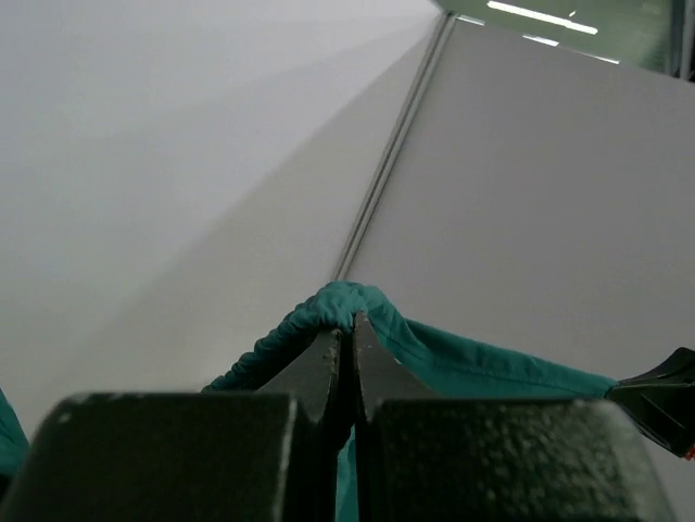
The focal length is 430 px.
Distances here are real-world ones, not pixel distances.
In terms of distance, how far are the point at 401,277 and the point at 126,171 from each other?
67.1cm

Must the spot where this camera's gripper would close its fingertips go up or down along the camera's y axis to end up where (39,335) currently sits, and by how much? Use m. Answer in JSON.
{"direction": "down", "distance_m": 0.091}

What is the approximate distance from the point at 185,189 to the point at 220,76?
0.175m

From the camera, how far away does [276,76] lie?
65.8cm

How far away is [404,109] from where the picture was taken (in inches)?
37.85

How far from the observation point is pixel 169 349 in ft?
2.718

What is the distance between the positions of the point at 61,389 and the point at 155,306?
196mm

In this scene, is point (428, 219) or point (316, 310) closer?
point (316, 310)

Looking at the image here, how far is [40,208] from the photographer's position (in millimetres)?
516

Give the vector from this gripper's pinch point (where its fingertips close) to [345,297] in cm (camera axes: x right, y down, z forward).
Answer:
(0.0, -0.5, 0.3)

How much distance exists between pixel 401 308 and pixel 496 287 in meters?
0.242

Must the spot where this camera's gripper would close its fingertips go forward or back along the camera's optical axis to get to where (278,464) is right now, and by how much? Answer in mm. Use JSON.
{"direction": "back", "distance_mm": 114}

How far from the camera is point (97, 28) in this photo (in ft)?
1.504

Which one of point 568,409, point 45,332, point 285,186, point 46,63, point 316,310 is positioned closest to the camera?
point 568,409

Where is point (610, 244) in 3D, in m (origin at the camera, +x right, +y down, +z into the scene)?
(0.520, -0.033, 0.841)

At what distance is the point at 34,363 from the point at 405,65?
0.845 m

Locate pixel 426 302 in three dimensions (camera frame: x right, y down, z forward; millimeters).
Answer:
(183, 102, 1028)

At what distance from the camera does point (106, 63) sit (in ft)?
1.583

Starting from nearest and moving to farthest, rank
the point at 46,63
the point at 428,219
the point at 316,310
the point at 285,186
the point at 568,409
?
the point at 568,409
the point at 316,310
the point at 46,63
the point at 285,186
the point at 428,219

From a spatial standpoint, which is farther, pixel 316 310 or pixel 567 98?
pixel 567 98

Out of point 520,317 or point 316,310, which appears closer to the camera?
point 316,310

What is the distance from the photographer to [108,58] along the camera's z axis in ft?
1.577

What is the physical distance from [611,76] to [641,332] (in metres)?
0.507

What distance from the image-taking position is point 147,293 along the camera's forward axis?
70.9cm

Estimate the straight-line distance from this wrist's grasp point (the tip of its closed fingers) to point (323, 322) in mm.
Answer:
19

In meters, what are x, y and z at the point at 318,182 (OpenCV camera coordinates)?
(-0.065, -0.161, 0.872)

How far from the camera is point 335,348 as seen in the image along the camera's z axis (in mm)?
104
